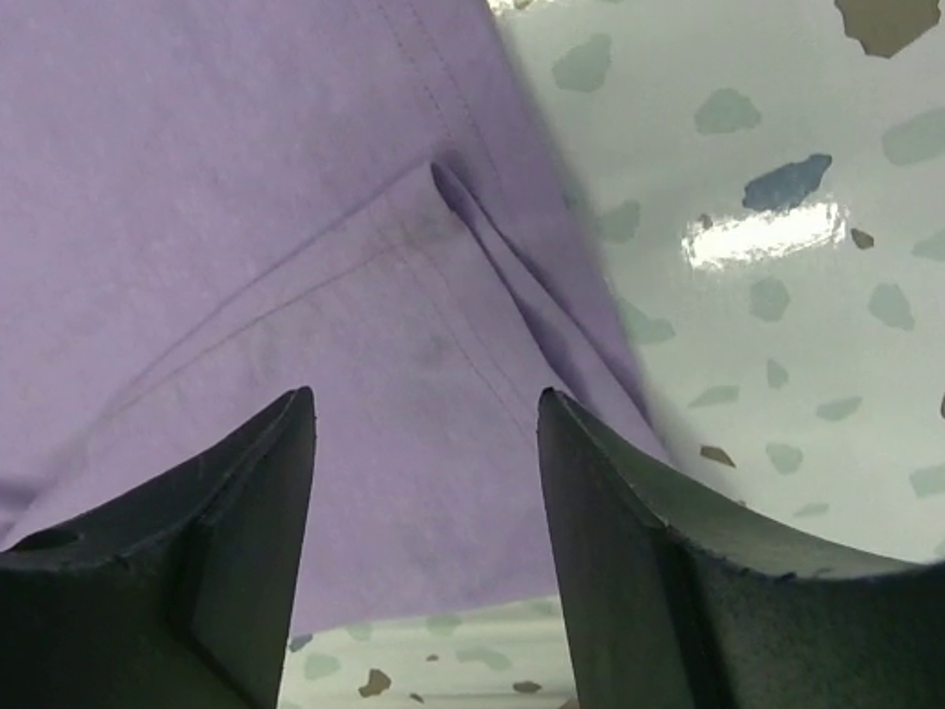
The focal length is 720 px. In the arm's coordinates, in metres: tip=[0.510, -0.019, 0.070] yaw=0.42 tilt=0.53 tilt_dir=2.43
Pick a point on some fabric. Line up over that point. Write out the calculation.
Fabric: pixel (191, 152)
Where the gripper would land: (471, 314)
Gap right in the picture: about -0.078 m
Gap up in the picture: about 0.040 m
Picture right, in the arm's axes = (cos(yaw), sin(yaw)) = (cos(0.42), sin(0.42)) = (0.913, 0.408)
Picture up, in the arm's axes = (-sin(yaw), cos(yaw)) = (-0.408, 0.913)
Move = gap right * picture right + gap up * picture up = -0.078 * (0.913, 0.408) + 0.040 * (-0.408, 0.913) = (-0.088, 0.005) m
New position = tip + move = (0.510, -0.019) + (-0.088, 0.005) = (0.422, -0.014) m
Length of the move = sqrt((-0.088)^2 + 0.005^2) = 0.088 m
Lined up before the move (within 0.02 m)? 0.088 >= 0.02, so no
